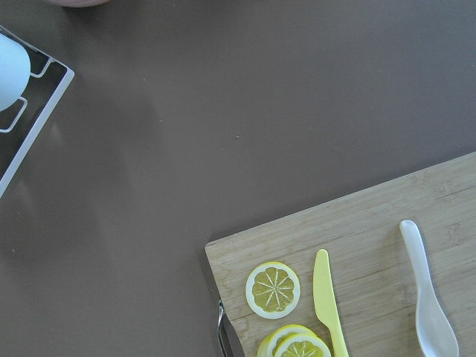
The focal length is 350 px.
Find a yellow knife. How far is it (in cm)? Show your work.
Location: (323, 291)
Edge pixels: (315, 307), (335, 302)
Span in the image = √((335 - 315)² + (307 - 302)²) = 21 px
Actual span ≈ 2.2 cm
Depth = focal length · actual span / span in the image = 350 · 2.2 / 21 = 36.7 cm
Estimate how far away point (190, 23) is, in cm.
41.0
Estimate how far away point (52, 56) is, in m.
0.411
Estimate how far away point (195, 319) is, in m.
0.384
